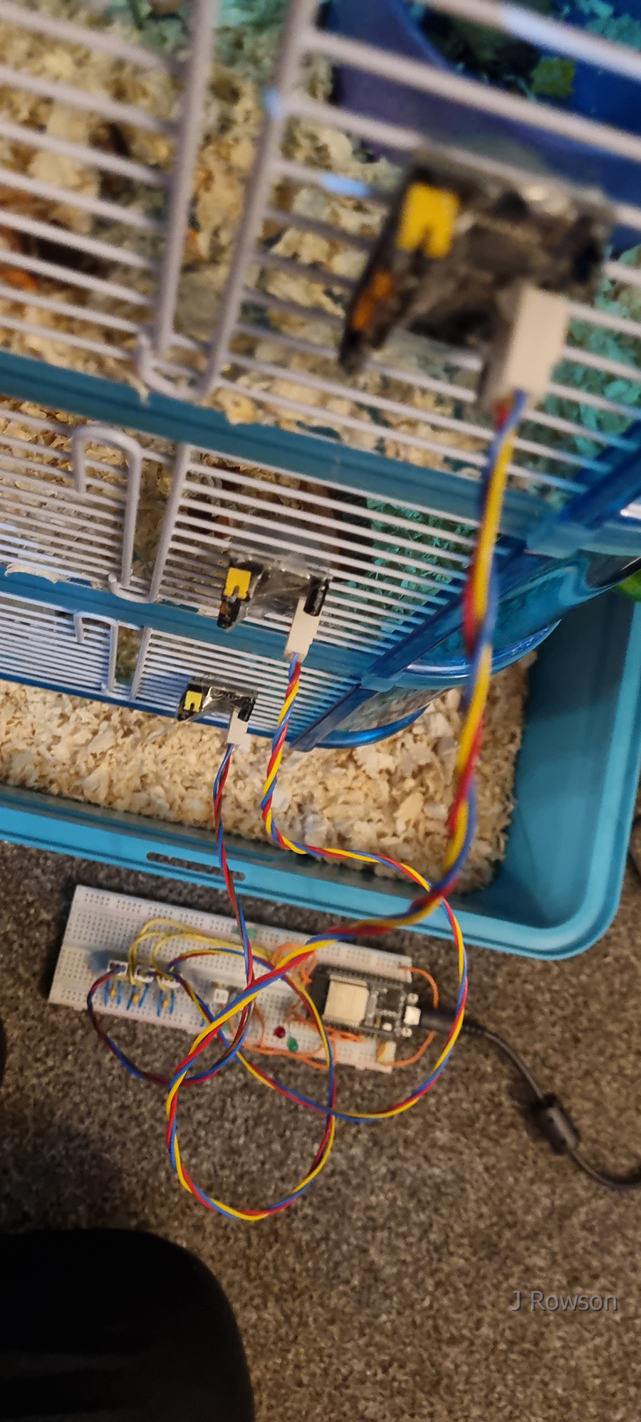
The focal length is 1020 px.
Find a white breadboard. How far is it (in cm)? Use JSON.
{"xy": [208, 974], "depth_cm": 45.1}
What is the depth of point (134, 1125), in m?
0.446
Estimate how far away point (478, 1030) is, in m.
0.483
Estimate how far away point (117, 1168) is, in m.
0.443
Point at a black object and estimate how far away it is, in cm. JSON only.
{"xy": [473, 256], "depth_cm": 16.0}
